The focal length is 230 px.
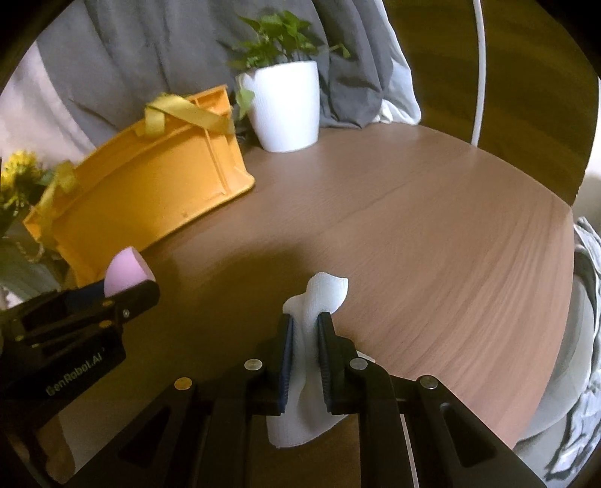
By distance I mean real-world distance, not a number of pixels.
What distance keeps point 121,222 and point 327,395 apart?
0.270 metres

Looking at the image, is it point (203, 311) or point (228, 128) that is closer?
point (203, 311)

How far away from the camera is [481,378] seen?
0.106 meters

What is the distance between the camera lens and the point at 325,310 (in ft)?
0.391

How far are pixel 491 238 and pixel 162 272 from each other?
0.348 meters

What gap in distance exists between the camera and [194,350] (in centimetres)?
15.2

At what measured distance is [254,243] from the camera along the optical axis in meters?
0.221

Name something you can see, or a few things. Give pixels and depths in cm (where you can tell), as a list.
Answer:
- basket [150, 188]: 20.5 cm
- white curved tube [481, 75]
- sponge [126, 270]: 11.6 cm
- green plant [286, 109]: 30.0 cm
- white cloth [319, 297]: 12.3 cm

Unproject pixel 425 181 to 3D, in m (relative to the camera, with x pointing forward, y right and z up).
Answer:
(0.259, 0.156, 0.099)

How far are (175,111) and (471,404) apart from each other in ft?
1.079

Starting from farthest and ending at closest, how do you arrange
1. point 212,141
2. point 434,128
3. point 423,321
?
point 434,128, point 212,141, point 423,321

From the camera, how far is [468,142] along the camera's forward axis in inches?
13.67

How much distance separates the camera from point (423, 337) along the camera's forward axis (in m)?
0.136

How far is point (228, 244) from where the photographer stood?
0.224 metres

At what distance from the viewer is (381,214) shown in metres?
0.224

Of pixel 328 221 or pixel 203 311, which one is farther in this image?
pixel 328 221

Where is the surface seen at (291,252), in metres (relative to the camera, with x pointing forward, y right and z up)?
(0.205, -0.012, 0.005)

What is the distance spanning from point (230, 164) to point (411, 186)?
0.220 metres
